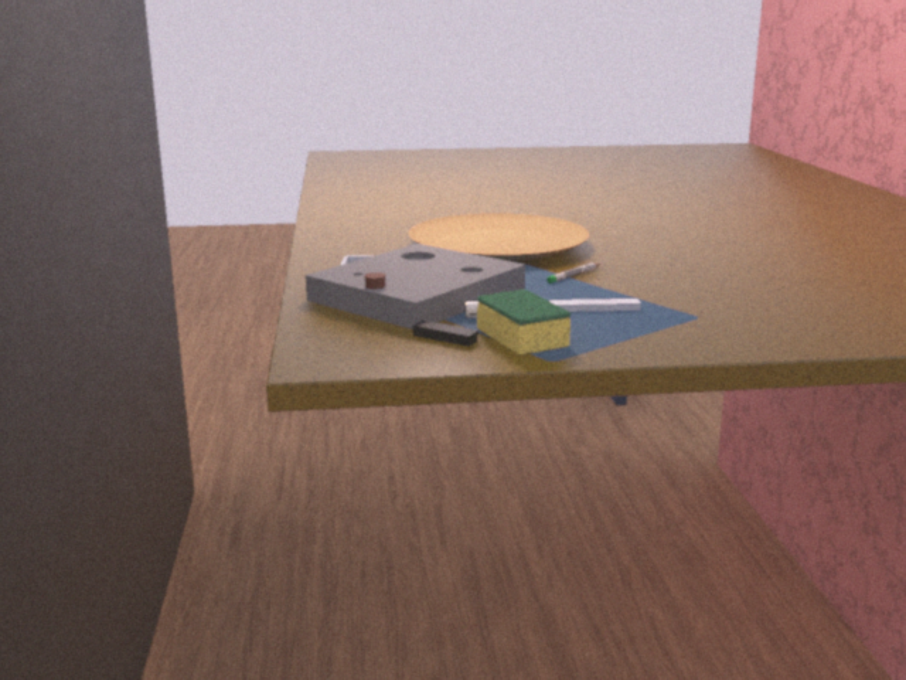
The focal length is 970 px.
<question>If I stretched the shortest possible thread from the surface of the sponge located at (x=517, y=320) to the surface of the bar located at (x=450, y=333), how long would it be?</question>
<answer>about 1.6 cm</answer>
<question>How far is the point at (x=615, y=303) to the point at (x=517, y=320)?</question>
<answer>about 19.5 cm</answer>
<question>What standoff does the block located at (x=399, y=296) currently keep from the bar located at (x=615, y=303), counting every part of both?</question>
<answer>about 6.6 cm</answer>
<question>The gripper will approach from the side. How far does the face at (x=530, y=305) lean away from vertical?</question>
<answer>about 90°</answer>
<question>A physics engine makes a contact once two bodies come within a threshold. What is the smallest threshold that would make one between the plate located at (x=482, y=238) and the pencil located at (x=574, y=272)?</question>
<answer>about 4.7 cm</answer>
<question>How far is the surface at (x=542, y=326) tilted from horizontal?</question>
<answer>about 89°</answer>
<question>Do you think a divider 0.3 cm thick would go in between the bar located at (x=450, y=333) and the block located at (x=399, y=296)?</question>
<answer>yep</answer>
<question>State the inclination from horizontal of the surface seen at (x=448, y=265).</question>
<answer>about 0°</answer>
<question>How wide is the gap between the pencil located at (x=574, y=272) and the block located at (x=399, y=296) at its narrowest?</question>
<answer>about 3.9 cm</answer>
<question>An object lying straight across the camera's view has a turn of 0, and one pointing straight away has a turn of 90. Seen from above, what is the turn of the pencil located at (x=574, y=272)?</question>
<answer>about 46°</answer>
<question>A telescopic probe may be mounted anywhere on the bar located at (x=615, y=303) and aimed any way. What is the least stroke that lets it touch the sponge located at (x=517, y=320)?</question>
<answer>about 4.9 cm</answer>
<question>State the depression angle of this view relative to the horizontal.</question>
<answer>about 19°</answer>
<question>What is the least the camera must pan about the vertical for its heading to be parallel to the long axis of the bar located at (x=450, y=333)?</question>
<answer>about 59°</answer>
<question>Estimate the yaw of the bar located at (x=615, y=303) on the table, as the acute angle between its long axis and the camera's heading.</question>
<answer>about 87°</answer>
